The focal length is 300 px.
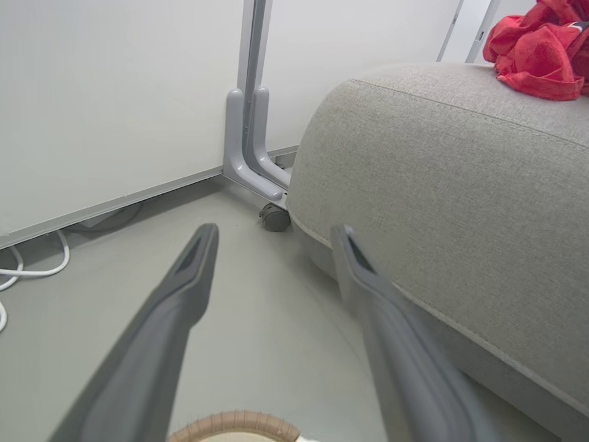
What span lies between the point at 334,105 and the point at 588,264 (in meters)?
0.296

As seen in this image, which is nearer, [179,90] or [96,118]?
[96,118]

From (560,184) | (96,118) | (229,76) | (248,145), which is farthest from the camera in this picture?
(248,145)

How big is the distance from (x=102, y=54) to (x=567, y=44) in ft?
1.723

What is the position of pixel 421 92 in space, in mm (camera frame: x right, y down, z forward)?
(137, -138, 320)

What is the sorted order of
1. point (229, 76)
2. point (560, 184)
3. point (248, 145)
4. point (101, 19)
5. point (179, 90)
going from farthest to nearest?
1. point (248, 145)
2. point (229, 76)
3. point (179, 90)
4. point (101, 19)
5. point (560, 184)

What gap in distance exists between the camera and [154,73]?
43.5cm

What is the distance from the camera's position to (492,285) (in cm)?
30.1

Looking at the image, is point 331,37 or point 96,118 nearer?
point 96,118

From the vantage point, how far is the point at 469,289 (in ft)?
1.043

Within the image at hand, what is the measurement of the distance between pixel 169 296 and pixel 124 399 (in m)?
0.026

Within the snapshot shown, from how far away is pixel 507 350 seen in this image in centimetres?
31.5

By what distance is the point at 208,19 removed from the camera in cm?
45.9

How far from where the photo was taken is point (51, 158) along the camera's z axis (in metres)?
0.381

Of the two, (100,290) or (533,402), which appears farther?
(100,290)

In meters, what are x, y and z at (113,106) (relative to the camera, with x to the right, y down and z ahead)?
(-0.261, -0.165, 0.412)

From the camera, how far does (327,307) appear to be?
0.490 meters

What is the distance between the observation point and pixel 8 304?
15.33 inches

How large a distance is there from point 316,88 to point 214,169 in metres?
0.358

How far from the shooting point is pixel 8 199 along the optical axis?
0.364m

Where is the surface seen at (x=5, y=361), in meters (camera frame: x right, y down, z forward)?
(-0.345, 0.169, 0.333)

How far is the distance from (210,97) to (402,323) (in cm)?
56.1

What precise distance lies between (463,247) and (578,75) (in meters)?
0.228
